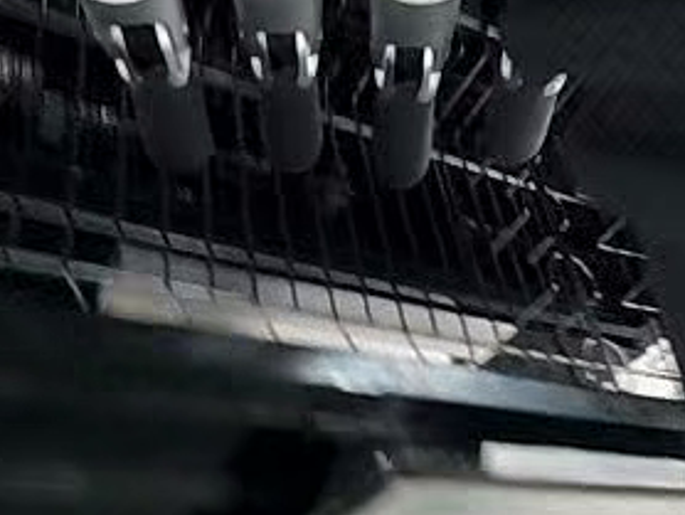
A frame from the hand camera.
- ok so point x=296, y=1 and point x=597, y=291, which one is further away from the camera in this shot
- point x=597, y=291
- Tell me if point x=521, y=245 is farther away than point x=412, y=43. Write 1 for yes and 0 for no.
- 1
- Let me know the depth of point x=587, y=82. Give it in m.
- 0.061 m
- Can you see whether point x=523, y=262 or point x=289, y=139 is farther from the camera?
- point x=523, y=262
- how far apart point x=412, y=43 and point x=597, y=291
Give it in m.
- 0.416 m
